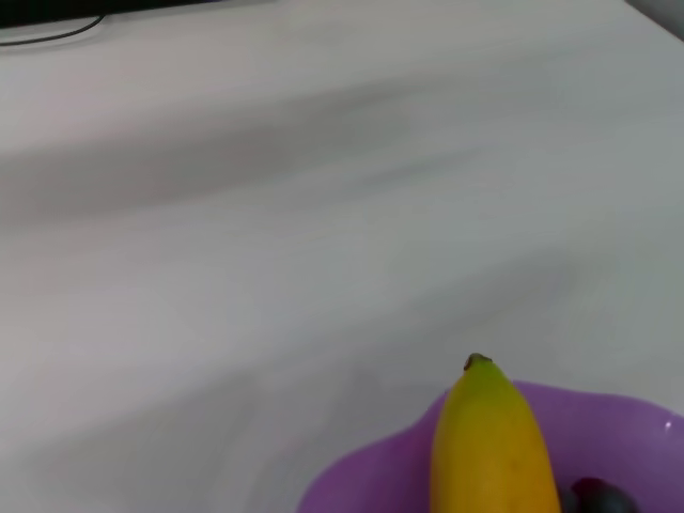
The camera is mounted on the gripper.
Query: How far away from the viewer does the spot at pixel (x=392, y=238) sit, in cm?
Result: 36.2 cm.
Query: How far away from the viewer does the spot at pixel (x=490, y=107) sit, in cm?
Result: 45.3 cm.
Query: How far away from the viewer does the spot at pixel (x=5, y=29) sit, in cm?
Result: 45.0 cm.
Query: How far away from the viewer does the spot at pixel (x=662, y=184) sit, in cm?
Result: 41.9 cm.
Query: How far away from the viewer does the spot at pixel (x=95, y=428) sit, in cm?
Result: 27.6 cm.
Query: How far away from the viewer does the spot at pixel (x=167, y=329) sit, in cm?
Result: 31.0 cm.
